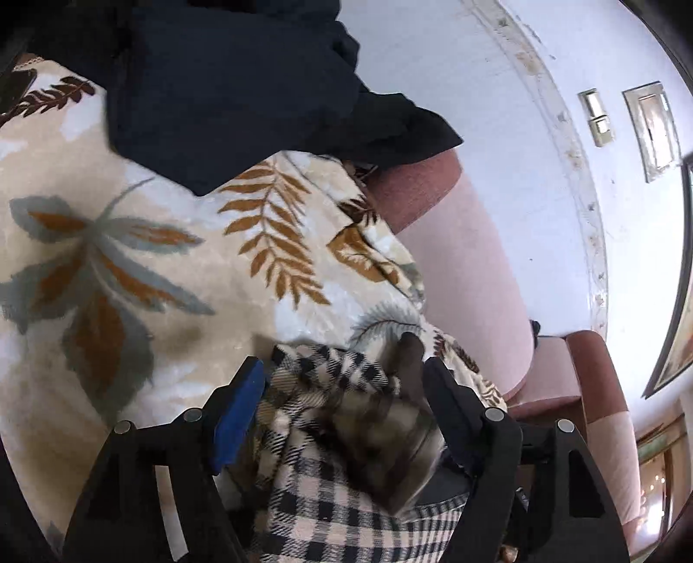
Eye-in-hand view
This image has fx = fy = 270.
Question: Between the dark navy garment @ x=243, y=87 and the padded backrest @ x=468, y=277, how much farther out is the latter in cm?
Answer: 33.3 cm.

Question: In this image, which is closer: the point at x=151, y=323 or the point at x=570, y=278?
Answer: The point at x=151, y=323.

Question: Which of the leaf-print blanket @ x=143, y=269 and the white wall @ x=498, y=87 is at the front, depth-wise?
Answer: The leaf-print blanket.

